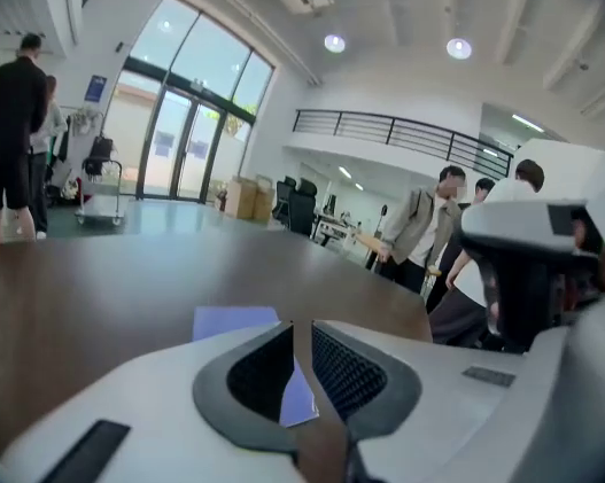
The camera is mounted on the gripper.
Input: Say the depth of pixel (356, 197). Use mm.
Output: 7345 millimetres
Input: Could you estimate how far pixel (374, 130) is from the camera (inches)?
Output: 149.6 inches
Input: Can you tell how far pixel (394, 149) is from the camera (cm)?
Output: 358.8 centimetres
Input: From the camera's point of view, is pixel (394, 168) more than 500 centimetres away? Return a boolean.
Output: False
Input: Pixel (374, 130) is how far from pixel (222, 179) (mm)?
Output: 4253 millimetres
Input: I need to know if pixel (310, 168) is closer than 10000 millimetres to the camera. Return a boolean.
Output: True
